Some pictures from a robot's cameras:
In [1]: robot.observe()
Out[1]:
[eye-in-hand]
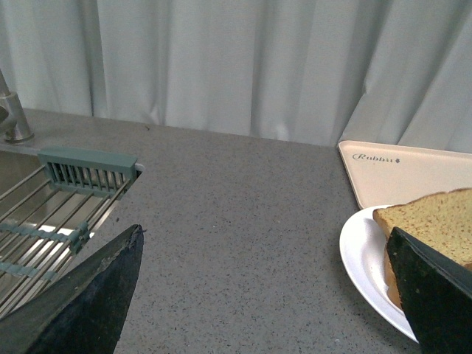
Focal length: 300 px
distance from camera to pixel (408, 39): 53.1 centimetres
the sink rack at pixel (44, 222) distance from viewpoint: 48.6 centimetres
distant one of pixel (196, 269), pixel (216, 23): pixel (216, 23)
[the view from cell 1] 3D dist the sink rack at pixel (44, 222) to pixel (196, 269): 30.1 centimetres
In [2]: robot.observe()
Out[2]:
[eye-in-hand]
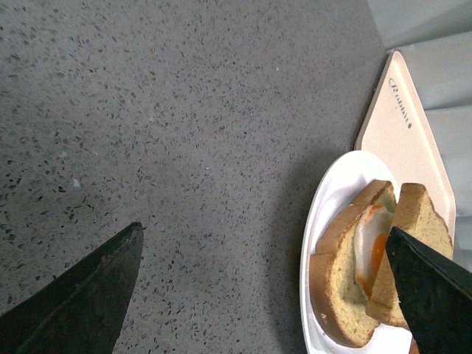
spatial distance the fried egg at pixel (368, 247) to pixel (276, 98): 15.2 centimetres
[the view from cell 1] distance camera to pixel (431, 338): 7.9 centimetres
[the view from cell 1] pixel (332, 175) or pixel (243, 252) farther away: pixel (332, 175)
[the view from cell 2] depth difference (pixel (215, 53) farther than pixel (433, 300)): 12.7 centimetres
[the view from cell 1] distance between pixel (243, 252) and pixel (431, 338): 31.8 centimetres
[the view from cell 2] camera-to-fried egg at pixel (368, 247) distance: 25.7 centimetres
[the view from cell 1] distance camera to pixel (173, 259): 37.2 centimetres
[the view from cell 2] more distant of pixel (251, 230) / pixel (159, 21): pixel (251, 230)
